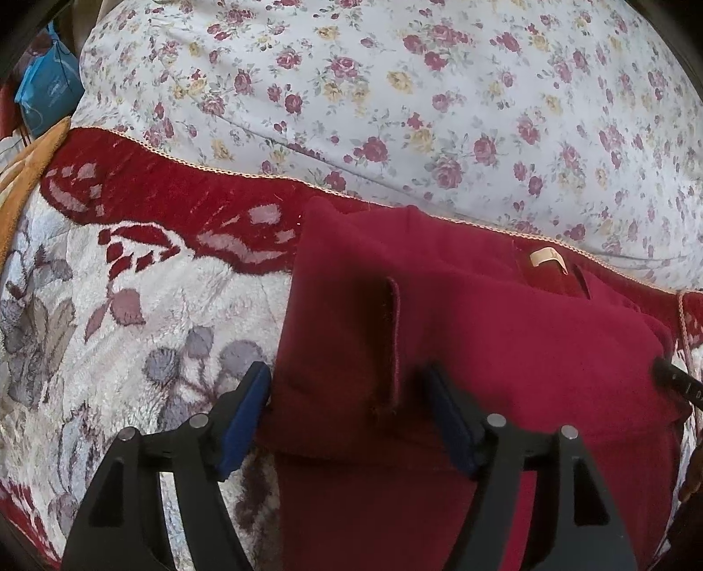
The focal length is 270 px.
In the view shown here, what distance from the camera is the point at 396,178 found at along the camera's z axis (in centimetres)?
24.6

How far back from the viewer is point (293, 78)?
0.205 meters

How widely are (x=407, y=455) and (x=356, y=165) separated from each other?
0.245m

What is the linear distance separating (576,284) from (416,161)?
19.9 centimetres

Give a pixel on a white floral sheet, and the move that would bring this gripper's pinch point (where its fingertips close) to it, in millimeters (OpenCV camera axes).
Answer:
[440,97], offset (88, -223, 65)

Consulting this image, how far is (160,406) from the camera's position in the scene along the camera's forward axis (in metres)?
0.109

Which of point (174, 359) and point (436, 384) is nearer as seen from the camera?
point (436, 384)

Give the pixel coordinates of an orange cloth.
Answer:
(27, 176)

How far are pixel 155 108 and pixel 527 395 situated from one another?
1.515 feet

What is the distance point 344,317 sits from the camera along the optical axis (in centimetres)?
11.9

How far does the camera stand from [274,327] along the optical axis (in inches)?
5.89

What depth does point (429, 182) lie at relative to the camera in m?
0.242

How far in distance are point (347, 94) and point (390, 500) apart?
0.303 m

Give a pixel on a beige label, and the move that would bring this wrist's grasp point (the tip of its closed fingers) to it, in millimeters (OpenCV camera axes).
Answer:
(545,254), offset (188, -73, 73)

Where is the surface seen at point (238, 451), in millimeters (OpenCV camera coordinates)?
(-35, 50, 71)

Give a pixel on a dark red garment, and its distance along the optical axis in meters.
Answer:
(505, 352), 0.113 meters

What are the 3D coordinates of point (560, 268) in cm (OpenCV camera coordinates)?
(20.2, -2.5, 19.6)

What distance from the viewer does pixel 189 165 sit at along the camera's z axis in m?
0.254

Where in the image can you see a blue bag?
[48,95]

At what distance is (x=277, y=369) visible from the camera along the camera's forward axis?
112 millimetres

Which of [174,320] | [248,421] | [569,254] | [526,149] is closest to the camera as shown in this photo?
[248,421]

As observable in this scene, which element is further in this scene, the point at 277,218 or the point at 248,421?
the point at 277,218
